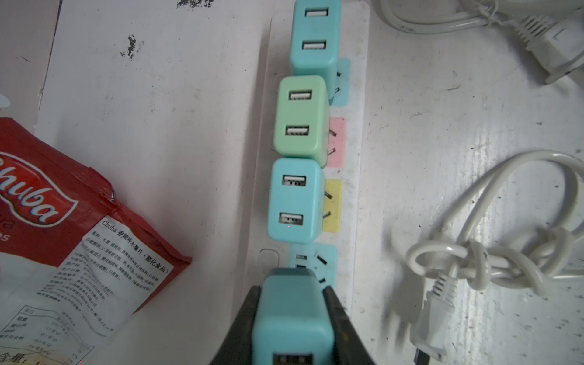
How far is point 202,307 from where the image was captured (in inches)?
7.47

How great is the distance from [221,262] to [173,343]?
0.087 meters

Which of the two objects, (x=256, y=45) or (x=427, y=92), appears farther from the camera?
(x=256, y=45)

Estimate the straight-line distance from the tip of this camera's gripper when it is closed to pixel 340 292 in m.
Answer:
0.057

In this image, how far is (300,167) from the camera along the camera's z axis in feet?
0.340

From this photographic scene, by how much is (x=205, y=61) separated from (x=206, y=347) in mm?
260

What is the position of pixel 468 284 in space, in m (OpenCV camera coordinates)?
(0.126, 0.071, 0.145)

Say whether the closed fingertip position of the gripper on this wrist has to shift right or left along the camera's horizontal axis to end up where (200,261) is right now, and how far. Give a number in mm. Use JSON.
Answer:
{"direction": "left", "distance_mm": 85}

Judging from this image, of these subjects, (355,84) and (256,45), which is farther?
(256,45)

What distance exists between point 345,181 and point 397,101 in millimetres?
82

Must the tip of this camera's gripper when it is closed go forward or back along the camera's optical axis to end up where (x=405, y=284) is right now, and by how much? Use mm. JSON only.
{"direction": "forward", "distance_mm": 59}

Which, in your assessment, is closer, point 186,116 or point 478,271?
point 478,271

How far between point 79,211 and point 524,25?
358 millimetres

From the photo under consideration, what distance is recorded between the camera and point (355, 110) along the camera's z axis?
0.480 ft

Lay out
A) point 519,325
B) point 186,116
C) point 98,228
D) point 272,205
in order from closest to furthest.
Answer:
point 272,205 → point 519,325 → point 98,228 → point 186,116

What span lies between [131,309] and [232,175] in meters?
0.150

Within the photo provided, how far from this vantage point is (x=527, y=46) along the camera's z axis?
144mm

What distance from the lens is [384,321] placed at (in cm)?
15.4

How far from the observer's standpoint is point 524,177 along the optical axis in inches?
5.63

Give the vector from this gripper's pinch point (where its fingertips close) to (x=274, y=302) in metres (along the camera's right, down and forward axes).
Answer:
(-0.005, -0.010, -0.022)

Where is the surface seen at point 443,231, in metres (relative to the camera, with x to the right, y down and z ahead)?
(0.113, 0.037, 0.151)

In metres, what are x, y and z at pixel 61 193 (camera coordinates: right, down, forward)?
(-0.182, 0.012, 0.163)

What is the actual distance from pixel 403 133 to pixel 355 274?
112mm

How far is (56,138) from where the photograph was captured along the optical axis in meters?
0.259

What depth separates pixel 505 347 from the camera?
0.137 metres

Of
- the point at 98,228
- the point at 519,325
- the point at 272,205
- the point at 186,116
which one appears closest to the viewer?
the point at 272,205

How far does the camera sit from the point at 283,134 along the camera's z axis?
10.6cm
